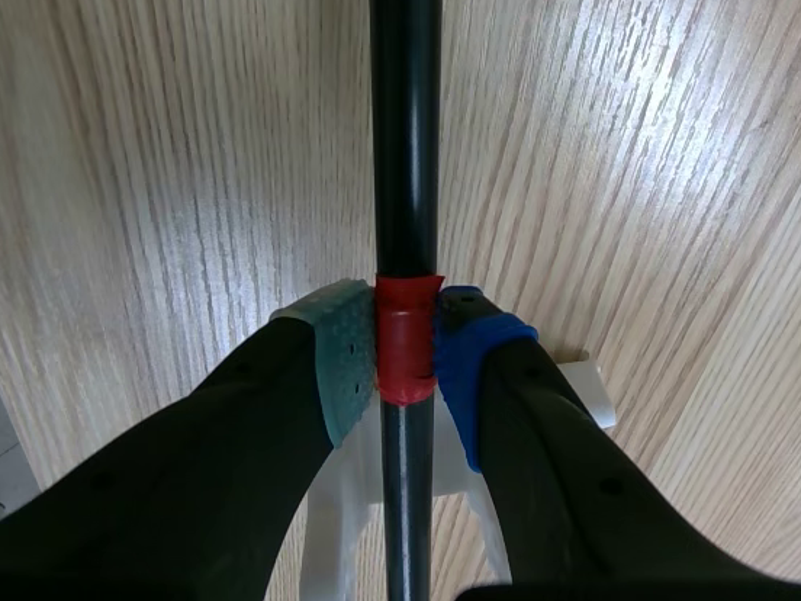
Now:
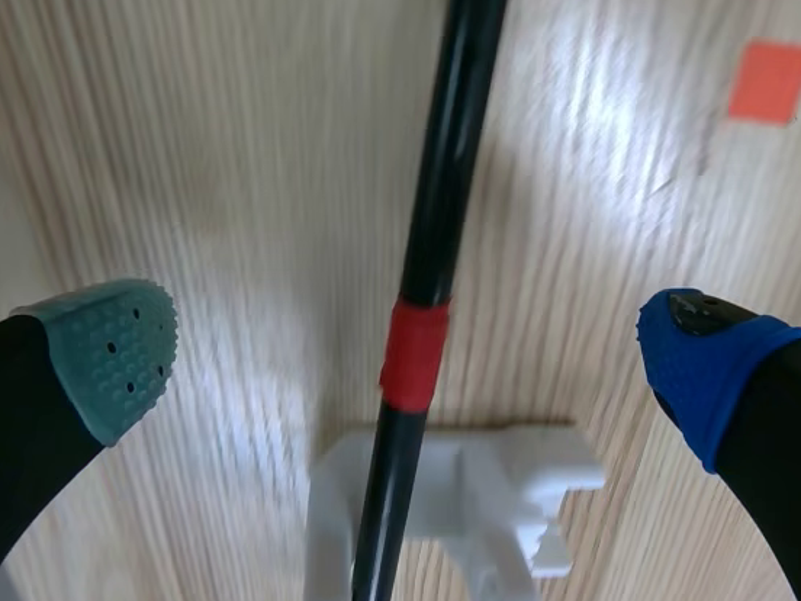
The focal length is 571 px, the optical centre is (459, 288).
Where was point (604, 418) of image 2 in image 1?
[652, 370]
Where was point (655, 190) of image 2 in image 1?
[754, 127]
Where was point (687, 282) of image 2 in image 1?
[766, 234]
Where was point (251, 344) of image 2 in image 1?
[299, 255]
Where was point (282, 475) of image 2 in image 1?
hidden
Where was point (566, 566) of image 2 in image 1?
hidden
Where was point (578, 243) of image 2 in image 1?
[660, 178]
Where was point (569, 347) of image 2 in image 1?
[630, 291]
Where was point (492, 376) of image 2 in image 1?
[545, 314]
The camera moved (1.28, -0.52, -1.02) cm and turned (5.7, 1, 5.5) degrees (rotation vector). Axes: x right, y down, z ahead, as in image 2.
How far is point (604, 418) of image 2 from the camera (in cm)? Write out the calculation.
Same point in image 1: (652, 370)
Lens distortion: small
Without the rotation = (652, 370) rotated by (-5.7, -1, -5.5) degrees = (654, 409)
Parallax in x = 654 - 604 = 50 px
Pixels from centre = 654 - 459 = 195 px
Depth = (focal length × move right - pixels from centre × move ahead) / parallax = (571 × 1.28 - 195 × (-1.02)) / 50 = (730.88 - (-198.9)) / 50 = 929.78 / 50 = 18.6 cm
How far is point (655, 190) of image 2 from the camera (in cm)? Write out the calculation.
Same point in image 1: (754, 127)
Lens distortion: small
Without the rotation = (754, 127) rotated by (-5.7, -1, -5.5) degrees = (721, 162)
Parallax in x = 721 - 655 = 66 px
Pixels from centre = 721 - 459 = 262 px
Depth = (focal length × move right - pixels from centre × move ahead) / parallax = (571 × 1.28 - 262 × (-1.02)) / 66 = (730.88 - (-267.24)) / 66 = 998.12 / 66 = 15.1 cm
